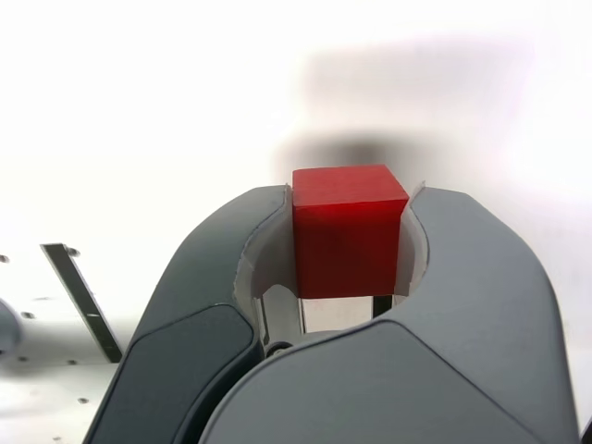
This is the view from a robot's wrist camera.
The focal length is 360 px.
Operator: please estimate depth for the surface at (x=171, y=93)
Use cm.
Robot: About 23.1 centimetres.
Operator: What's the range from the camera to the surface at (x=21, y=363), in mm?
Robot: About 376 millimetres.
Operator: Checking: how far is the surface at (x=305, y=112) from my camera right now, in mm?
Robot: About 235 millimetres.
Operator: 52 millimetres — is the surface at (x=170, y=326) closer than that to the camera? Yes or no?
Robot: No.
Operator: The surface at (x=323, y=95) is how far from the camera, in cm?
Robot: About 22.9 centimetres.
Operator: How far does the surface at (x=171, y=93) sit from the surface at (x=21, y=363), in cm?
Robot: About 34.3 centimetres.
